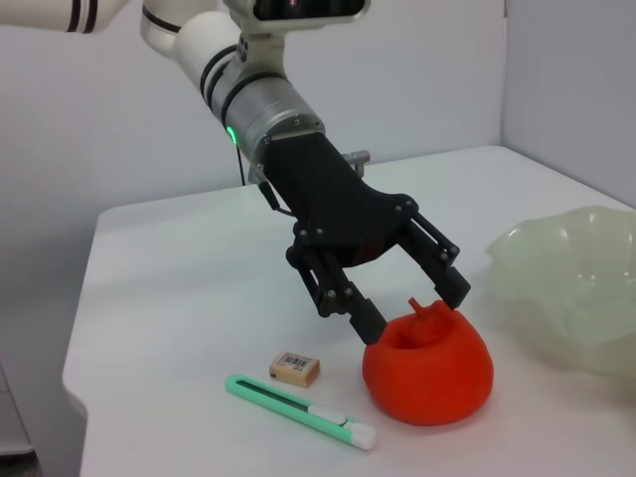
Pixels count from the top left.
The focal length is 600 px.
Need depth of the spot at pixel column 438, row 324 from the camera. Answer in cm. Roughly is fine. about 39 cm
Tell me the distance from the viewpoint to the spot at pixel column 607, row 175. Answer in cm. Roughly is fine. about 71 cm
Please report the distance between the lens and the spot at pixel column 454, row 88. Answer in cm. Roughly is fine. about 89 cm
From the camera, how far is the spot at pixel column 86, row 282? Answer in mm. about 628 mm
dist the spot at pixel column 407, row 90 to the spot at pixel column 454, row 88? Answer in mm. about 73 mm
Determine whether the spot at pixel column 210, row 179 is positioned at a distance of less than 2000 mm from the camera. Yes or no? yes
